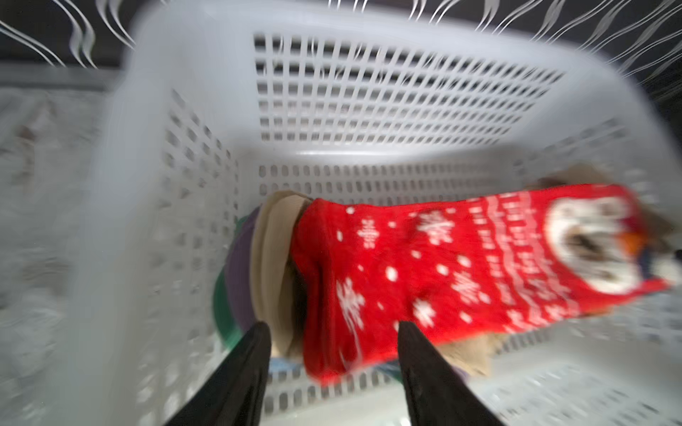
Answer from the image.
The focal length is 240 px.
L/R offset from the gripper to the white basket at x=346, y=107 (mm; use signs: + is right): +8
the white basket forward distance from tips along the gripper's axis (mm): 133
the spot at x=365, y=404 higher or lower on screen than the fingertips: lower
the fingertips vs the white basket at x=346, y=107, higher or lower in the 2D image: lower
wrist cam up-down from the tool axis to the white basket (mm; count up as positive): +66
